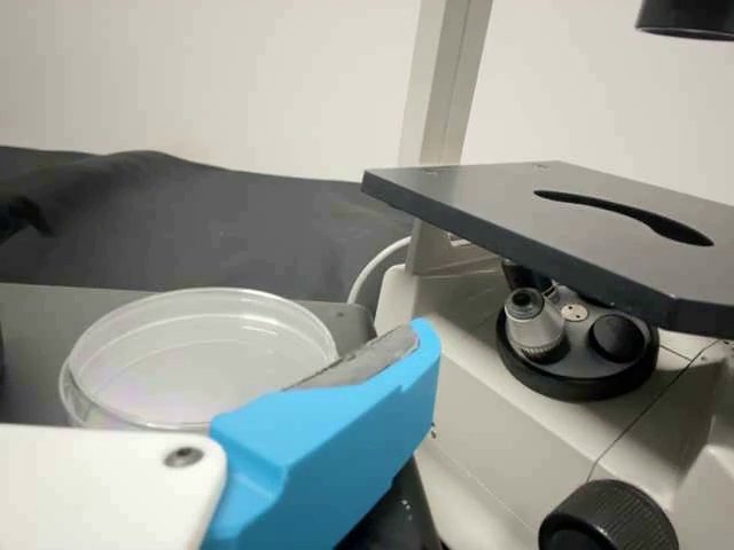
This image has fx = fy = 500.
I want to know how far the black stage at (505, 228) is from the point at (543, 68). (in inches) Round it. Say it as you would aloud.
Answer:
Thirty-three inches
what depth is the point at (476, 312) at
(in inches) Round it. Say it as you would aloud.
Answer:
Twelve inches
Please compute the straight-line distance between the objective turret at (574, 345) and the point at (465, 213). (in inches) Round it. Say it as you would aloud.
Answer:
Three inches
